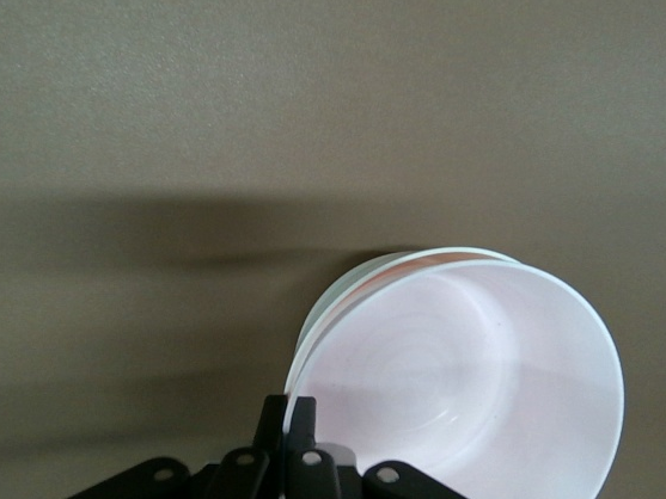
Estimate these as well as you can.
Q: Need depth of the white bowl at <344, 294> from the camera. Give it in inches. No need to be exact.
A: 7
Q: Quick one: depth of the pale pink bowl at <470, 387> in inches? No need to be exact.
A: 8
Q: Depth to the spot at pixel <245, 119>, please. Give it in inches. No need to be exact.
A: 7
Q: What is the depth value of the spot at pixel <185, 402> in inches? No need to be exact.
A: 8
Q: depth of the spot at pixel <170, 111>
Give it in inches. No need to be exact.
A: 6
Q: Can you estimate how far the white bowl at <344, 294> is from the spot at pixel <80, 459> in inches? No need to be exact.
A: 5
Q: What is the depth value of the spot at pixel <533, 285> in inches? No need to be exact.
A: 6
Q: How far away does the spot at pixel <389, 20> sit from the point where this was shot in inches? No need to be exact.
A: 7
